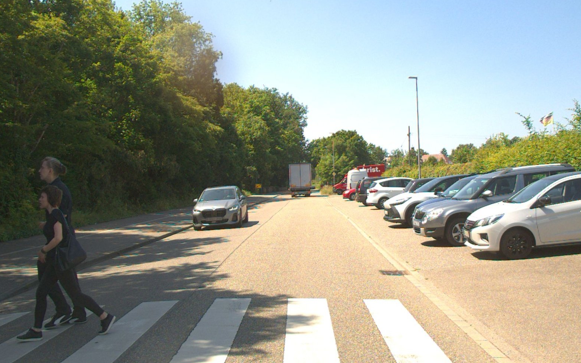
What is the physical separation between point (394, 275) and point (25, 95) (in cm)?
1935

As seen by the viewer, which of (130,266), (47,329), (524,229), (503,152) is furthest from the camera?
(503,152)

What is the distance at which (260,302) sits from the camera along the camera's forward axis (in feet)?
26.2

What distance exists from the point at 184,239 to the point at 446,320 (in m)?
13.2

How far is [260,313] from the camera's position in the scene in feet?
24.0

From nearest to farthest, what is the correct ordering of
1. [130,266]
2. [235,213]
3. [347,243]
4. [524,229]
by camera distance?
1. [524,229]
2. [130,266]
3. [347,243]
4. [235,213]

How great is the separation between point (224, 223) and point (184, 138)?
26257 mm

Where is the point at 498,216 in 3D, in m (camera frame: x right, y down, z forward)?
(3.97, 0.63, 11.31)

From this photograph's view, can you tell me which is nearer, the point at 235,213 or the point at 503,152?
the point at 235,213

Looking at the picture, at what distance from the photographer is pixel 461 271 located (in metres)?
10.2

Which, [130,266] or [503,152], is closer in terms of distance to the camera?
[130,266]

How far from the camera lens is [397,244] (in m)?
15.2

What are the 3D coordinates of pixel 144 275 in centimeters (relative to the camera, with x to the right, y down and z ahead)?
(-271, 166, 1124)

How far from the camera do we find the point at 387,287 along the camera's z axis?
30.3 feet

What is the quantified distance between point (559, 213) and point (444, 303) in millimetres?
4513

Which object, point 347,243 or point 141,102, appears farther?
point 141,102

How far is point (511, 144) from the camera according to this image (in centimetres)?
2954

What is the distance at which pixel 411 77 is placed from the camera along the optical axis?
139 feet

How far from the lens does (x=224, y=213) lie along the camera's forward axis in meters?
22.7

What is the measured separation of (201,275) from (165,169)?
31402 millimetres

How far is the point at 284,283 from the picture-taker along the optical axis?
9.48m

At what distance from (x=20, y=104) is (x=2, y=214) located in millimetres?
4157

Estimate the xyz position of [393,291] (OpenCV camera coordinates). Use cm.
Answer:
(152, 155, 877)
